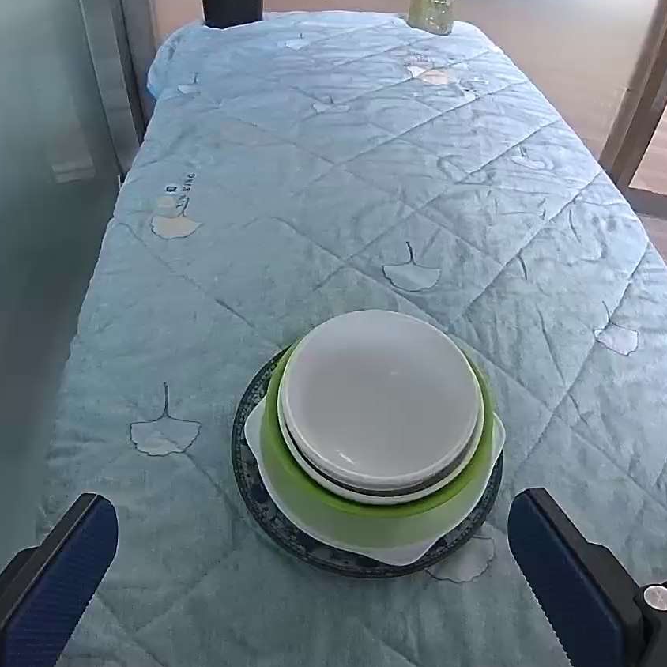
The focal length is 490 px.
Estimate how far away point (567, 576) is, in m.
0.08
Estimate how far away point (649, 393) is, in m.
0.35
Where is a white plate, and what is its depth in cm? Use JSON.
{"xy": [408, 552], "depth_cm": 25.7}
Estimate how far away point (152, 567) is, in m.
0.27
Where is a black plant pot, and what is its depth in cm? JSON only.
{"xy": [231, 3], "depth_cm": 74.2}
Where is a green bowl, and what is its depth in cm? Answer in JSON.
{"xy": [293, 481], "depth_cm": 24.3}
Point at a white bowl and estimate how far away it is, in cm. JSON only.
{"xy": [381, 403], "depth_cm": 24.5}
